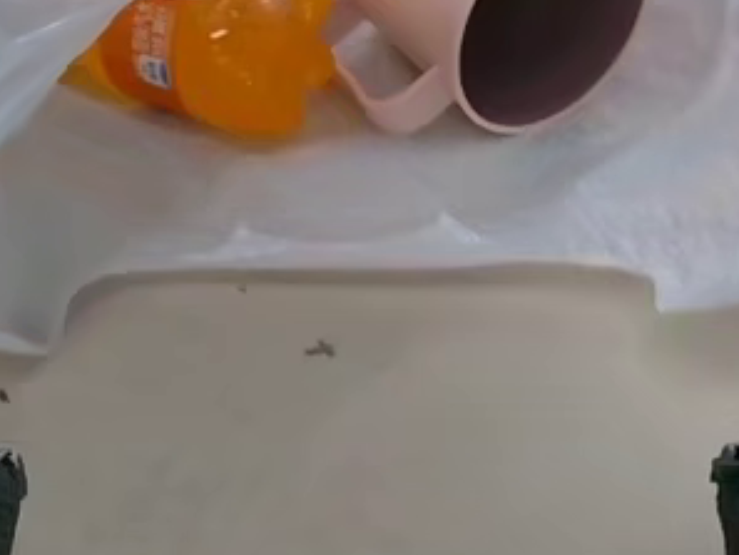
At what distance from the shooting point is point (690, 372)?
255 millimetres

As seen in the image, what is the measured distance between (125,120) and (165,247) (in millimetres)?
70

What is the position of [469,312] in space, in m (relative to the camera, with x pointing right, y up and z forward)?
(0.027, -0.010, 0.277)

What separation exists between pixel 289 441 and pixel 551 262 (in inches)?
3.71

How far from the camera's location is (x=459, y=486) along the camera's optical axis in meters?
0.235

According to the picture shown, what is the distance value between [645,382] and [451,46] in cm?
12.9

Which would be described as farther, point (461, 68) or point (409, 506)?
point (461, 68)

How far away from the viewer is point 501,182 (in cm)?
31.6

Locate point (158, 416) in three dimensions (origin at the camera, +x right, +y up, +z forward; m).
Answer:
(-0.055, -0.036, 0.251)

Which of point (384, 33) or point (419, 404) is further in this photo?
point (384, 33)

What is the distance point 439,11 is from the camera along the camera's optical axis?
1.055 ft

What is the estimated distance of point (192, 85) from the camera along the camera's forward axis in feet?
1.089

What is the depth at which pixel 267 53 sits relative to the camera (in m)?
0.331

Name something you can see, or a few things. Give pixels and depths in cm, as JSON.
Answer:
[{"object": "orange bottle", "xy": [215, 43], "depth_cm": 32.7}]

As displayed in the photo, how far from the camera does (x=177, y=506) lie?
23.2 cm

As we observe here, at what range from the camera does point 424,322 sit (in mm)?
275

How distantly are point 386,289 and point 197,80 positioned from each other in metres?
0.103
